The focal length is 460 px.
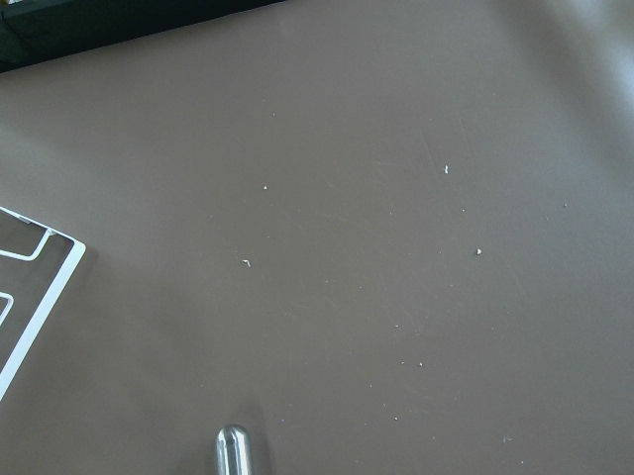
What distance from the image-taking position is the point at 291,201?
0.369 metres

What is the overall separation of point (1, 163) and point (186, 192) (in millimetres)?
162

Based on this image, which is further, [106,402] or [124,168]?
[124,168]

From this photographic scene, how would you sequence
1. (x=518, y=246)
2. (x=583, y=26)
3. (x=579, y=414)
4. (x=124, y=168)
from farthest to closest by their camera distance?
(x=583, y=26) → (x=124, y=168) → (x=518, y=246) → (x=579, y=414)

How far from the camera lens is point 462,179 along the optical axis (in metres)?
0.371

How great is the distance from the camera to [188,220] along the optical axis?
0.366 m

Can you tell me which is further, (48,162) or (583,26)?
(583,26)

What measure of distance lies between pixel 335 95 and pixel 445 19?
0.417ft

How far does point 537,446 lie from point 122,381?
0.293 meters

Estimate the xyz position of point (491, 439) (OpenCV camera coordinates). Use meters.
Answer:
(0.119, 0.137, 0.314)

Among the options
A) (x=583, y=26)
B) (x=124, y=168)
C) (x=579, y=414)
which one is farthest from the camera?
(x=583, y=26)

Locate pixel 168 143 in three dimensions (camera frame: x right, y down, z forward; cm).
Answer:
(-12.5, -8.1, 38.6)

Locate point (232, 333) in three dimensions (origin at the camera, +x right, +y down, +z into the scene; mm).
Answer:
(-63, 69, 339)

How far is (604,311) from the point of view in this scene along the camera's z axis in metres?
0.338

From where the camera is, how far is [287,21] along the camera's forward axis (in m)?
0.420

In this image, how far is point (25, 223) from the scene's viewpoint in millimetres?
367

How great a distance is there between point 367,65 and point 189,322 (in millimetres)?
262

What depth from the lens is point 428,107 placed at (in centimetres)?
39.1

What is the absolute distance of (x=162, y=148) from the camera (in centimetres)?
38.5

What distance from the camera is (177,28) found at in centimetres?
42.1

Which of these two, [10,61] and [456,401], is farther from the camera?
[10,61]

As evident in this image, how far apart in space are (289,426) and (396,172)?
209 mm

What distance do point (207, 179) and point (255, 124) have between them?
6.3 cm
